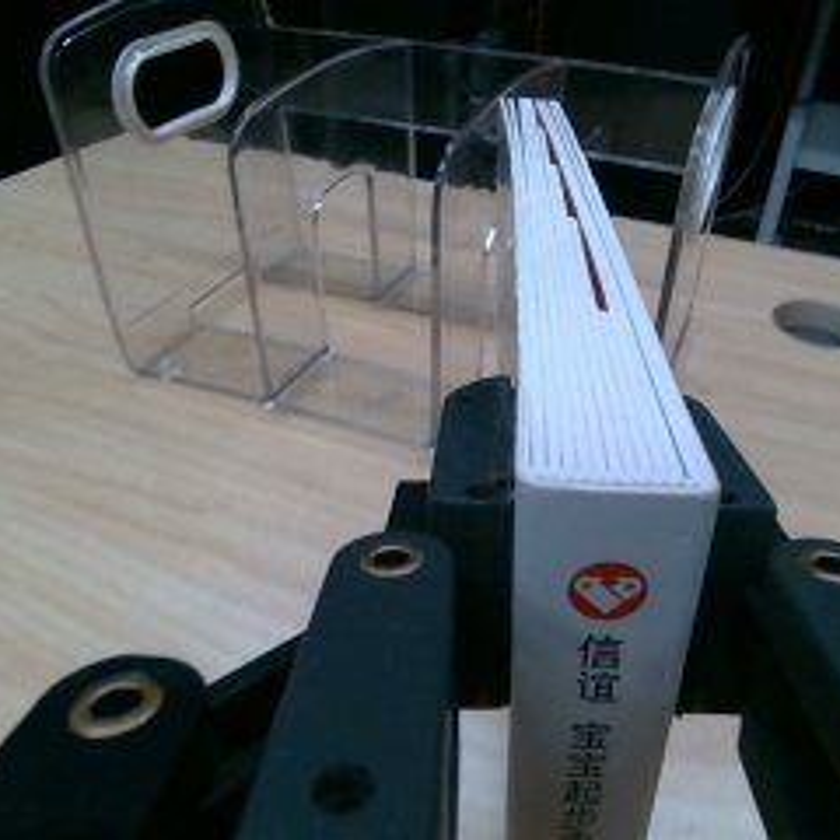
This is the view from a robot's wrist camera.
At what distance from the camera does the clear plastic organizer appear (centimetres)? 30.3 centimeters
